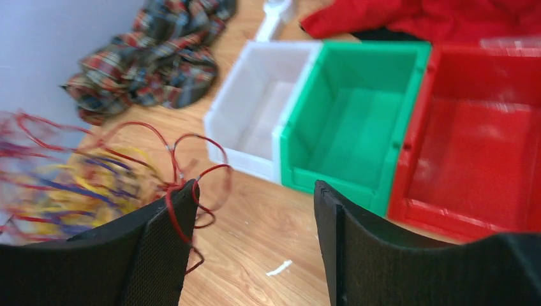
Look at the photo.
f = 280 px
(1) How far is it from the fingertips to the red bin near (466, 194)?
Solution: It's 0.243 m.
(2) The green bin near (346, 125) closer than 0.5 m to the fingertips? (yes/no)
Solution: Yes
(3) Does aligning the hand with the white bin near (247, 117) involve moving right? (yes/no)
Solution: No
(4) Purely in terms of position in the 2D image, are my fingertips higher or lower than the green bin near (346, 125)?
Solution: In the 2D image, the fingertips appear lower than the green bin near (346, 125).
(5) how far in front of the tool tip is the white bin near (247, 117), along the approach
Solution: About 0.234 m.
